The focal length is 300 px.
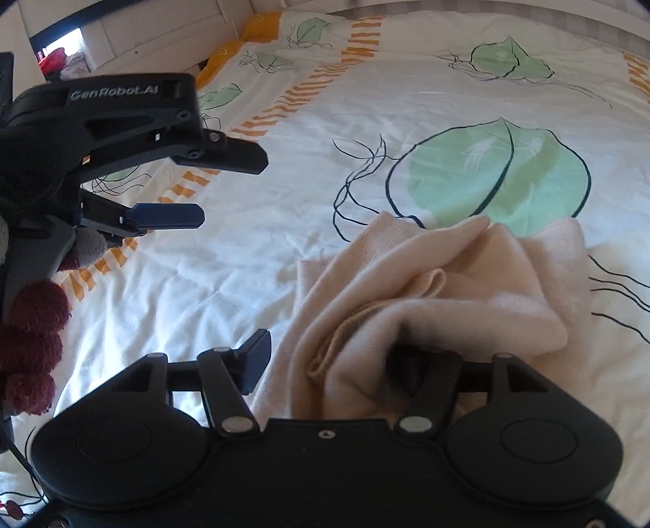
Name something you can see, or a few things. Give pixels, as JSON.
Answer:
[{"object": "small beige knit garment", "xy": [439, 293]}]

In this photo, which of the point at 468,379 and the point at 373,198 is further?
the point at 373,198

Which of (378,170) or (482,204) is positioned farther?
(378,170)

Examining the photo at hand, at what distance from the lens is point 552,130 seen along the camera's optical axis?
298 millimetres

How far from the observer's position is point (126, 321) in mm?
265

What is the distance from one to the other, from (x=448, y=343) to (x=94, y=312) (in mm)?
379

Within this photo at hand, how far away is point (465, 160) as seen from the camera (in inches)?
12.25

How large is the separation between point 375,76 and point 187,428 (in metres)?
0.69

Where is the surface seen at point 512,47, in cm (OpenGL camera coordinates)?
(47.1, 55.8, -51.7)

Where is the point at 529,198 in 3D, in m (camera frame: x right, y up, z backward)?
(0.189, 0.063, -0.234)

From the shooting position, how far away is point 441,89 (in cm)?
45.4

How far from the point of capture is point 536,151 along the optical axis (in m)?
0.27

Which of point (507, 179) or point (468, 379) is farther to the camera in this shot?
point (507, 179)

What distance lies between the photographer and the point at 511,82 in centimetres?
43.9

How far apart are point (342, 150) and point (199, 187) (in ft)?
0.72

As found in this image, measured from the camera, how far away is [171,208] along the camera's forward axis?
178mm

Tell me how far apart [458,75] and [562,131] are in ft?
0.97

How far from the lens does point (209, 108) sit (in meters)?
0.57
